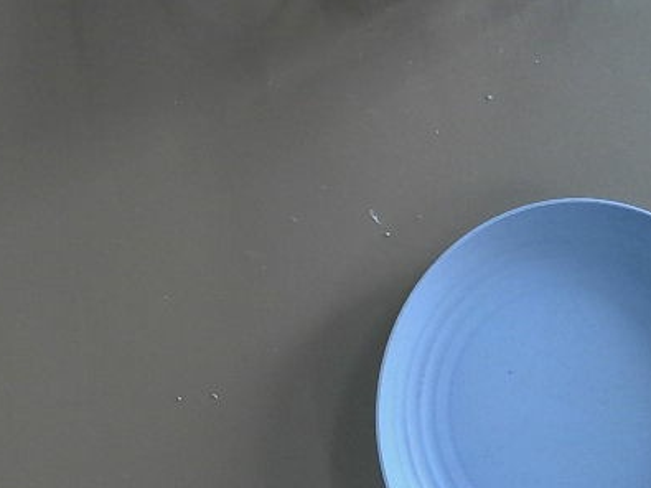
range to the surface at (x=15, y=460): 373mm
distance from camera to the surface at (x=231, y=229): 403mm
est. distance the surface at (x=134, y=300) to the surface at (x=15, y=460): 95mm
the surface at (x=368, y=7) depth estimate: 429mm
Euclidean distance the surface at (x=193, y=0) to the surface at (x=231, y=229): 127mm
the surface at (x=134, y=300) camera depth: 391mm
